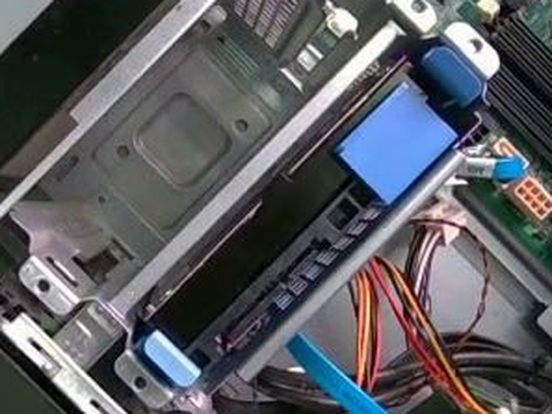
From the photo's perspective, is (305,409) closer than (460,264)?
Yes

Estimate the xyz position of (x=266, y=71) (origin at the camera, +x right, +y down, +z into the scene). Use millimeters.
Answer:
(-5, -64, 348)

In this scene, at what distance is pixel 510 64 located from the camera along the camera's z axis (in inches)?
13.63

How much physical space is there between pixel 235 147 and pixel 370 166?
0.158 meters

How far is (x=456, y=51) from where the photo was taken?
7.86 inches

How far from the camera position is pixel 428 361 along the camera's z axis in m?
0.300

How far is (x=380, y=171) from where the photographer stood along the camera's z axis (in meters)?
0.199

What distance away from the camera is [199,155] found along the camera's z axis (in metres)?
0.348

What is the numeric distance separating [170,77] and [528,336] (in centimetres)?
21.0

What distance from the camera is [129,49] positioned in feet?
0.590

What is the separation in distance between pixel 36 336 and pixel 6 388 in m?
0.014

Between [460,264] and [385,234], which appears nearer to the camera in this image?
[385,234]

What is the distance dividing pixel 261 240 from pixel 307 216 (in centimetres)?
1.4

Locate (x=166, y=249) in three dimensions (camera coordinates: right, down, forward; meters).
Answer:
(-0.030, 0.011, 0.195)

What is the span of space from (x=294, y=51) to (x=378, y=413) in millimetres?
146

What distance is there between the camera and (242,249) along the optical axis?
199mm

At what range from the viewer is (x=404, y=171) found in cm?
20.0

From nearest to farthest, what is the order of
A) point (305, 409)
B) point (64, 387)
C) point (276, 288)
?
point (64, 387), point (276, 288), point (305, 409)

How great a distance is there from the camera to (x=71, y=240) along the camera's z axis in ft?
0.767

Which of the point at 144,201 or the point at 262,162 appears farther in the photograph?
the point at 144,201

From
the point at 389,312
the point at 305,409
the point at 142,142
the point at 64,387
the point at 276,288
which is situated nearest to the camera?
the point at 64,387

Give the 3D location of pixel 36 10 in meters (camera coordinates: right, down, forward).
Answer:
(-0.115, -0.095, 0.342)

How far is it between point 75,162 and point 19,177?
16.4cm
